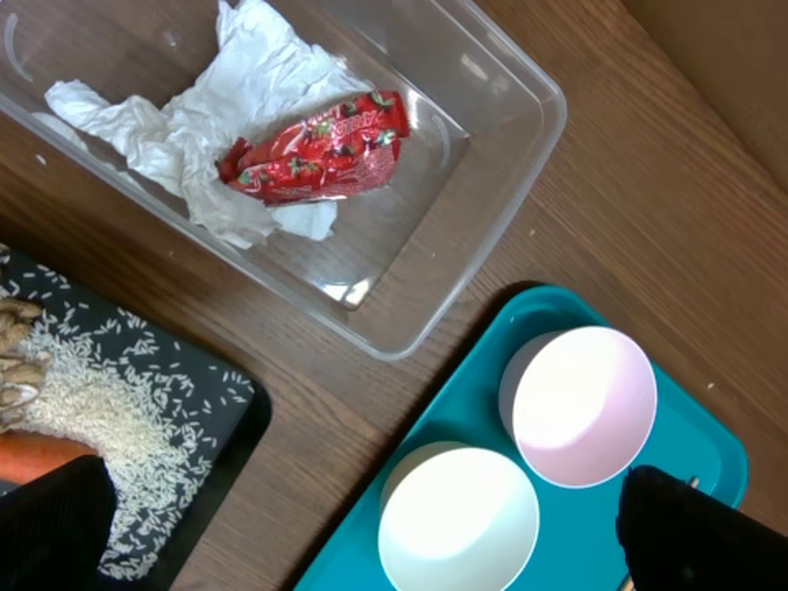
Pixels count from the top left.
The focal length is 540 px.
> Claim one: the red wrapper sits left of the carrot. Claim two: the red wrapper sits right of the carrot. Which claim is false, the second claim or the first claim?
The first claim.
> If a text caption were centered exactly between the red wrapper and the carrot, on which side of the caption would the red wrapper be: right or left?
Right.
